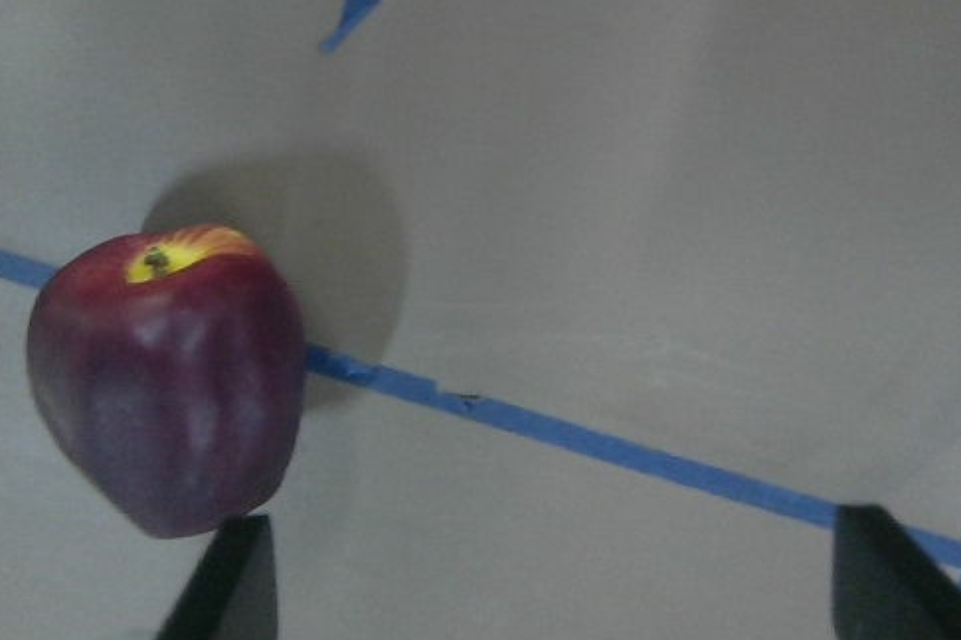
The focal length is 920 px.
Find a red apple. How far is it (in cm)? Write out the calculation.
Position in the image: (167, 338)
Opposite edges: (149, 236), (191, 533)
Apparent size = sqrt((191 - 149)^2 + (533 - 236)^2) = 300 px
Physical size ≈ 8.3 cm
Depth = focal length * physical size / apparent size = 920 * 8.3 / 300 = 25.5 cm
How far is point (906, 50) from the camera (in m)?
0.259
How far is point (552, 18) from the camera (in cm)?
26.4
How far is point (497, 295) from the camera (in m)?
0.288
